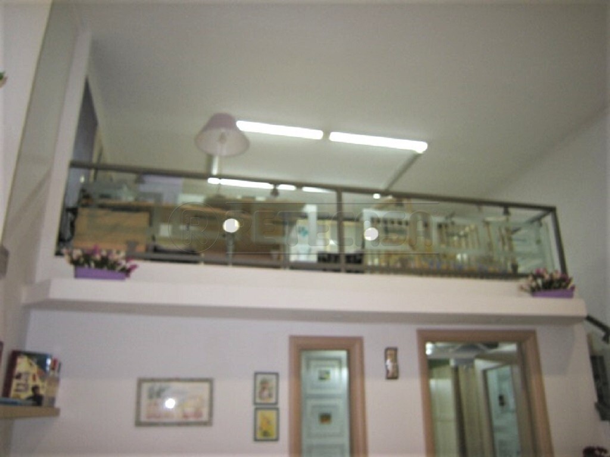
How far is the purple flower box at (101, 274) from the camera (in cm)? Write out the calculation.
Opposite edges: (73, 273), (128, 275)
Physical size ≈ 46.0 cm
Size in pixels = √((128 - 73)² + (275 - 273)²) = 55 px
Focal length ≈ 490 px
Depth = focal length · physical size / size in pixels = 490 · 46.0 / 55 = 409.8 cm
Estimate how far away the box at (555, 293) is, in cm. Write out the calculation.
Opposite edges: (532, 293), (574, 293)
Physical size ≈ 45.5 cm
Size in pixels = 574 - 532 = 42 px
Depth = focal length · physical size / size in pixels = 490 · 45.5 / 42 = 530.8 cm
